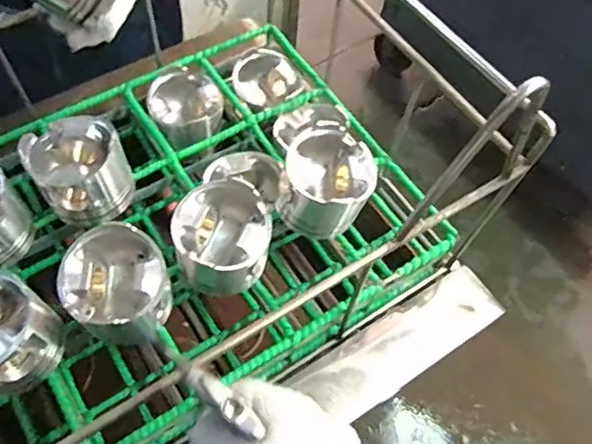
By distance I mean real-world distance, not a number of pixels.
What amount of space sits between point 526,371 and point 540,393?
2.56 inches

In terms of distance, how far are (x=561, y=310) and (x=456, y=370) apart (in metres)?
0.349

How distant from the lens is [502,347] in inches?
58.33

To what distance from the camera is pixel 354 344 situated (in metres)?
0.711

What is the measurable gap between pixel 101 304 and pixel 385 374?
14.65 inches

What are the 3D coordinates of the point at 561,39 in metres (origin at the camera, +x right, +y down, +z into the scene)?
(0.721, -0.495, 1.506)

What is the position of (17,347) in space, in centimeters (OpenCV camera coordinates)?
(-28.1, 12.6, 52.4)

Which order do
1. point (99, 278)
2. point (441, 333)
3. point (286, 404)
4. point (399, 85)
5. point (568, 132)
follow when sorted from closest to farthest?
point (286, 404) < point (99, 278) < point (441, 333) < point (568, 132) < point (399, 85)

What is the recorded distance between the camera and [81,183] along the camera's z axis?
0.628 meters

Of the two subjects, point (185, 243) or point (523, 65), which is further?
point (523, 65)

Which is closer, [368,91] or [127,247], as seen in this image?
[127,247]

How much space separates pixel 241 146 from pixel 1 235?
0.361m

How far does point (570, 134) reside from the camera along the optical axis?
156.3cm

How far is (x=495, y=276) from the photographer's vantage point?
156.4 centimetres

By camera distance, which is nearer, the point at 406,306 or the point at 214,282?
the point at 214,282

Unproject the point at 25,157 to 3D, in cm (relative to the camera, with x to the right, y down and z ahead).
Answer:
(-32.3, -7.7, 63.1)

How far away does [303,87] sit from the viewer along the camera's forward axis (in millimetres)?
855

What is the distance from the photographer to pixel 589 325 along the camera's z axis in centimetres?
158.9

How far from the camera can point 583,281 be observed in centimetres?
161.5

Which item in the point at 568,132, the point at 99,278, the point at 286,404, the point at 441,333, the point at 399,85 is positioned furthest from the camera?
the point at 399,85

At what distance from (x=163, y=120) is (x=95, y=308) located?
0.326m

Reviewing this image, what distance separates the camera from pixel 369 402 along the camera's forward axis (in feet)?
2.247

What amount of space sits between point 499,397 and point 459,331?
84.2cm
